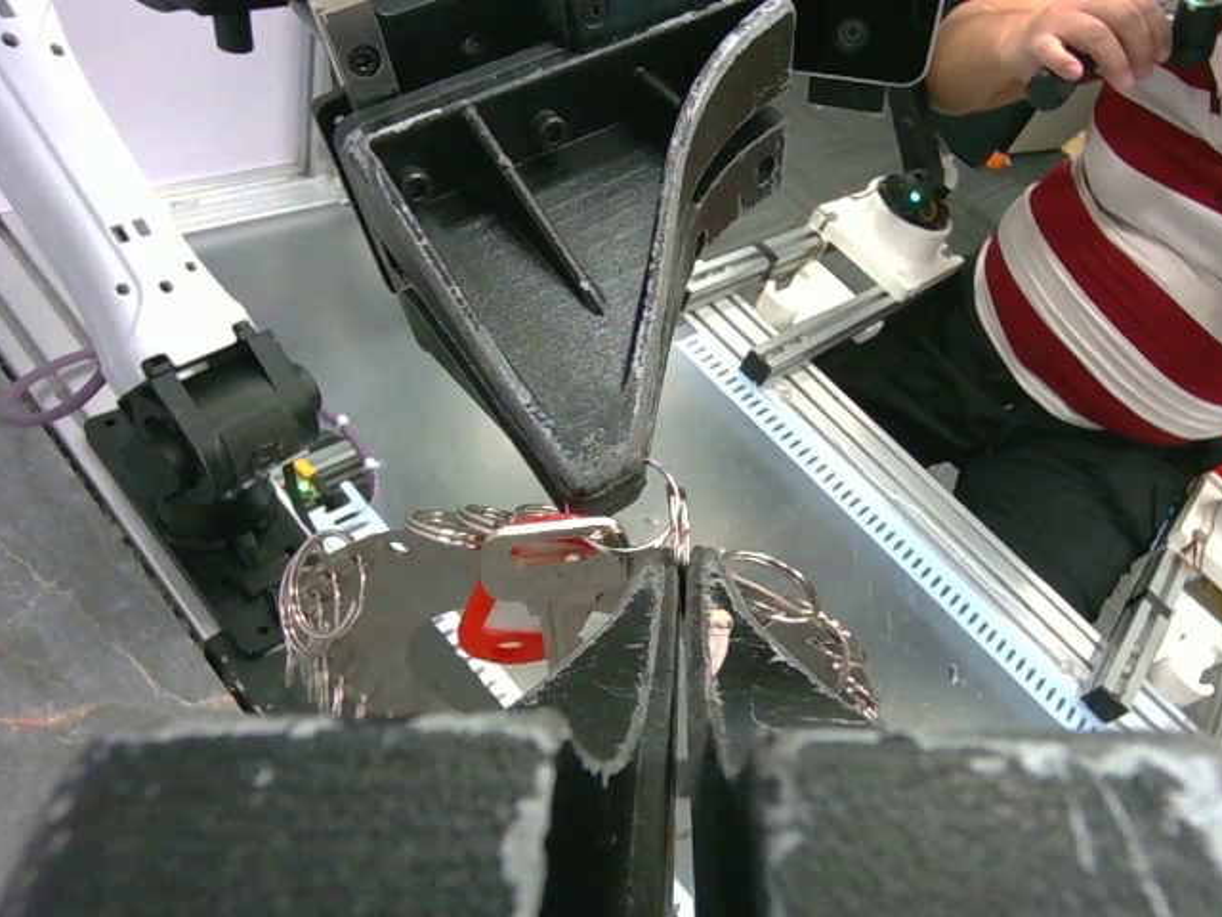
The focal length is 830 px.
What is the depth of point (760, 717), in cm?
7.6
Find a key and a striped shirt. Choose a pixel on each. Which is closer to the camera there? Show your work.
Key: pixel (547, 572), depth ≈ 15.0 cm
Striped shirt: pixel (1154, 253), depth ≈ 78.6 cm
Comparison: 15.0 < 78.6
Closer to the camera: key
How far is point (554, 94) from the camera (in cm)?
16.2
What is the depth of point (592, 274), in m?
0.152
